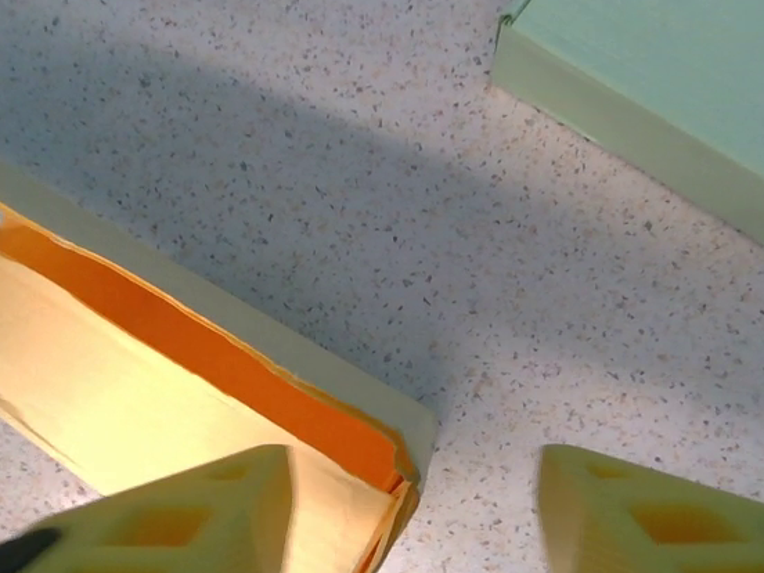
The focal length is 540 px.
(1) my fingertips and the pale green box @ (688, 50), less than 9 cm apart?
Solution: no
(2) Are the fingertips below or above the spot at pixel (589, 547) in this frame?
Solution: above
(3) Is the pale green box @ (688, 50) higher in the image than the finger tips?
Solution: yes
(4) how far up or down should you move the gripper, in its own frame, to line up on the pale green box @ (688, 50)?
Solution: up by 5.6 cm
